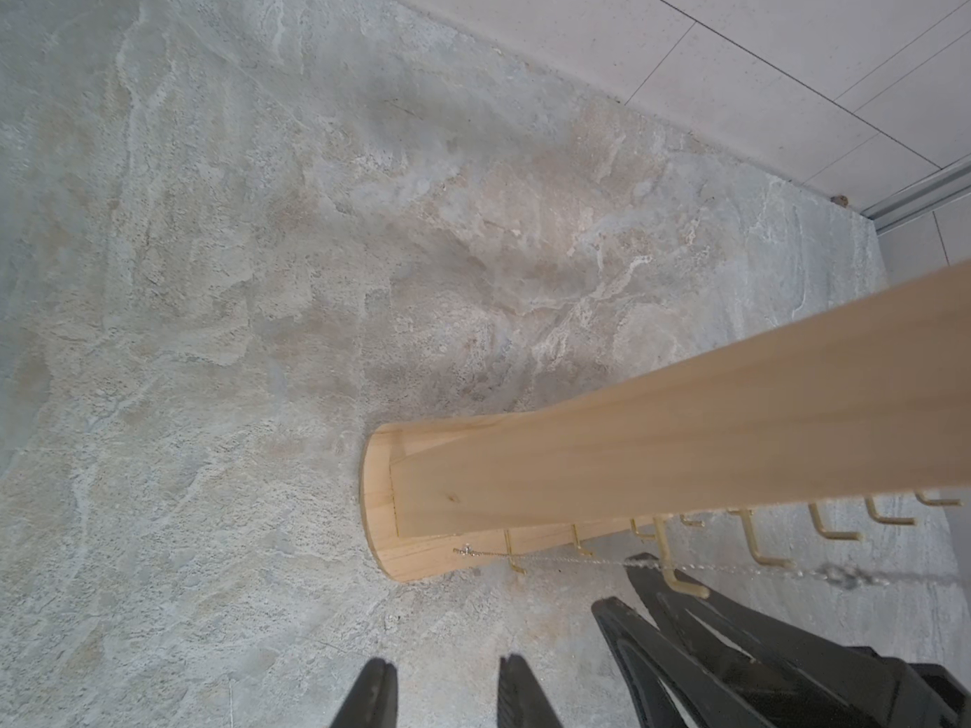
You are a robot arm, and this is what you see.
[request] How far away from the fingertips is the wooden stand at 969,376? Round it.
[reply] 9 cm away.
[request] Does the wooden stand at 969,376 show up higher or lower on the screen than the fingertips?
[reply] The wooden stand at 969,376 is higher in the picture.
